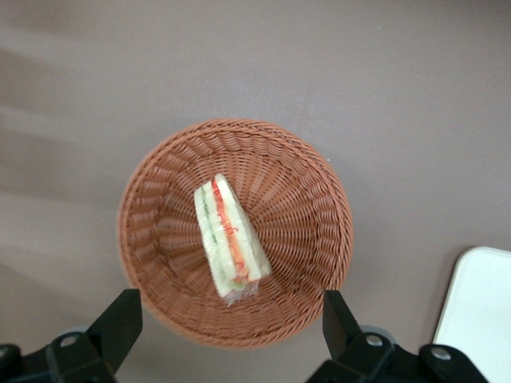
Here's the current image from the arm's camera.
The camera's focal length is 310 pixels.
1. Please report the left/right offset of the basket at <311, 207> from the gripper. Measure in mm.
right: 87
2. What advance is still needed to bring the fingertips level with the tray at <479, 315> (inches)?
10.0
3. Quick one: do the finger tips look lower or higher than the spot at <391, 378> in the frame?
higher
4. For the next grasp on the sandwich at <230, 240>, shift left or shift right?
left
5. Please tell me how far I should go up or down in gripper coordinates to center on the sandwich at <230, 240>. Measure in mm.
down: 26
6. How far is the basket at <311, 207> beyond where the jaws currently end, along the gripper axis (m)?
0.258
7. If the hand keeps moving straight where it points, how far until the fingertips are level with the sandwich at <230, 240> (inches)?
6.8
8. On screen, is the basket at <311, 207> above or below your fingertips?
above
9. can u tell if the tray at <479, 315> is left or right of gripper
right
